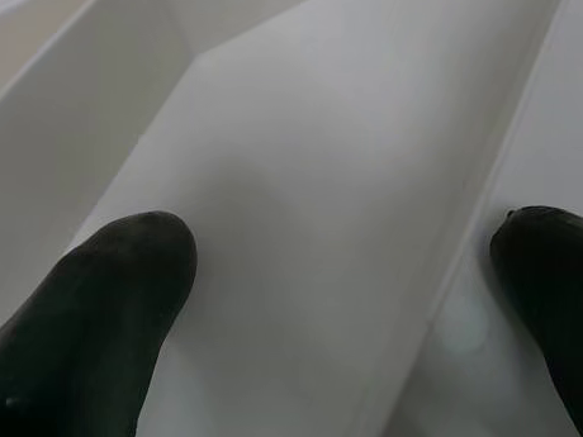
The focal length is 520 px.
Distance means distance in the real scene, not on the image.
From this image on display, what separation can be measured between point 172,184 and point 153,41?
0.036 m

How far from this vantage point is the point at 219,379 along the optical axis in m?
0.097

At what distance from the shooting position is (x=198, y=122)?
120mm

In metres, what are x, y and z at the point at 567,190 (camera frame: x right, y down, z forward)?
(0.056, -0.006, 0.102)

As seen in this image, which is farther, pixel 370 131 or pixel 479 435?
pixel 370 131

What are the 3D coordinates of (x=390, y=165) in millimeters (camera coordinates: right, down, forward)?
(22, -12, 114)

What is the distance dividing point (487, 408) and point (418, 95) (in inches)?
2.76

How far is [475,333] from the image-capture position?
9.3 centimetres

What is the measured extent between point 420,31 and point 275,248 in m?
0.067

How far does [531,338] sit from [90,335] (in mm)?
74

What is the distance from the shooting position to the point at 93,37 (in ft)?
0.364

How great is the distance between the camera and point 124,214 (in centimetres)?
11.2

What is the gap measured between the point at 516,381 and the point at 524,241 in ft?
0.082

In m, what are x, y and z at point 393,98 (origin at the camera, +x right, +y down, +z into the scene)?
(0.025, -0.029, 0.122)

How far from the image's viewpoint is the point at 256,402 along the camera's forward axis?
0.313ft

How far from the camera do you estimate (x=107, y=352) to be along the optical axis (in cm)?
6.6

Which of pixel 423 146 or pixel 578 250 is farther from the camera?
pixel 423 146

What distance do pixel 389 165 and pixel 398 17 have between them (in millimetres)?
42

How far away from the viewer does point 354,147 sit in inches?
4.66

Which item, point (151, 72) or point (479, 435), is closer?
point (479, 435)

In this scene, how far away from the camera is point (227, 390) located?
97mm
